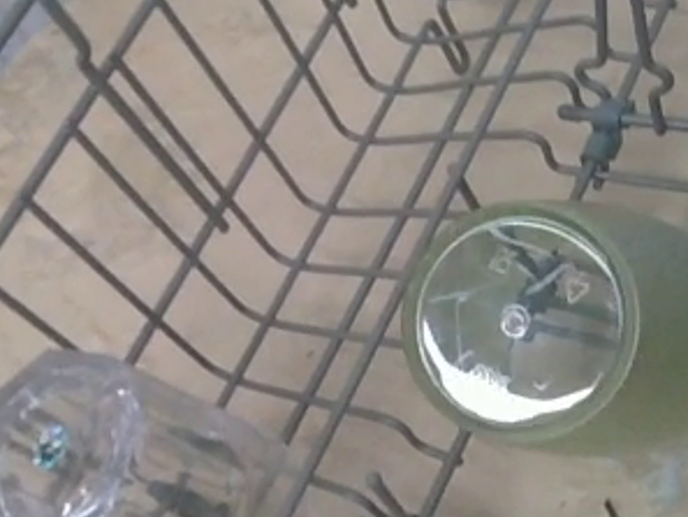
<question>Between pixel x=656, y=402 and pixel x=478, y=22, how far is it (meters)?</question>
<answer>0.31m.</answer>
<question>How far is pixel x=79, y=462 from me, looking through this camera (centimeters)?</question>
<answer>25cm.</answer>
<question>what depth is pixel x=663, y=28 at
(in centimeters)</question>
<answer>44cm.</answer>
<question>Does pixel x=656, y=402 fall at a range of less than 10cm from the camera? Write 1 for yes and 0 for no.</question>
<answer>0</answer>
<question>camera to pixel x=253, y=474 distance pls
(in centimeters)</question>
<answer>29cm.</answer>
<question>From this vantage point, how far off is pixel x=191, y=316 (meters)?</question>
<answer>0.45m.</answer>
